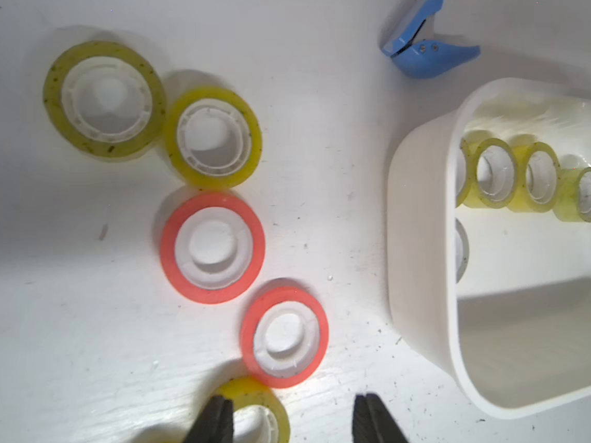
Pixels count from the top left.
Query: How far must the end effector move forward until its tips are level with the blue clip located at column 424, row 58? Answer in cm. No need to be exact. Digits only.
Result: 17
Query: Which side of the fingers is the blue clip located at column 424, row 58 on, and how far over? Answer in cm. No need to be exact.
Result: right: 8
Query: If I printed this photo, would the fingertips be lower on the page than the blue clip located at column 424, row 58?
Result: yes
